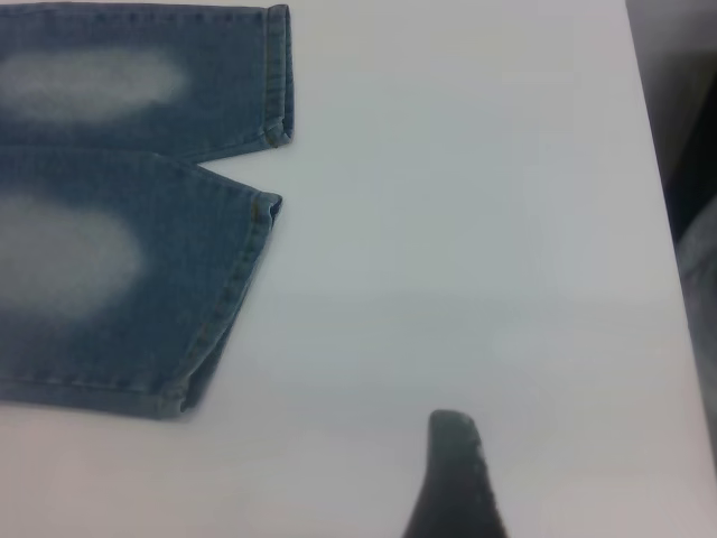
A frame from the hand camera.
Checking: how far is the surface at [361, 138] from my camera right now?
57.6 cm
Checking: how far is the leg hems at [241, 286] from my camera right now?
50.4 cm
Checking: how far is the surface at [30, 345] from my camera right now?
47.7 cm
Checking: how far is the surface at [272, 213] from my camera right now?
54.0 cm
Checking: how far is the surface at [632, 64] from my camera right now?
61.0 cm
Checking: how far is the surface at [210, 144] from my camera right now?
58.2 cm
